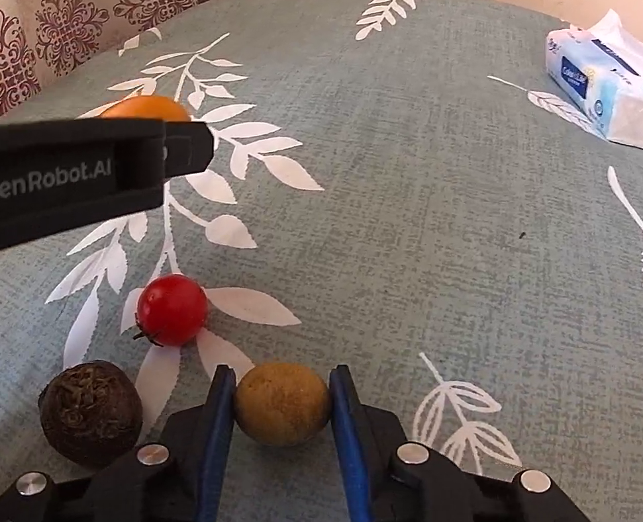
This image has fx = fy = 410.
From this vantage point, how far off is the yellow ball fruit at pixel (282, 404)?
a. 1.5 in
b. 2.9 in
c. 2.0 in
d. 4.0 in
d

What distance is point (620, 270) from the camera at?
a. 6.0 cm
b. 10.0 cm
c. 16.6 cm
c

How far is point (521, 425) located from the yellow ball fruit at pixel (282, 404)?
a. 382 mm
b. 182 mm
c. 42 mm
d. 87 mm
d

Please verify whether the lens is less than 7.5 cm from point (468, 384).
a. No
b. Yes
a

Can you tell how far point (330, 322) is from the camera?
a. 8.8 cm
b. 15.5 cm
b

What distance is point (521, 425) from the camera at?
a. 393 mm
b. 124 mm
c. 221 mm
b

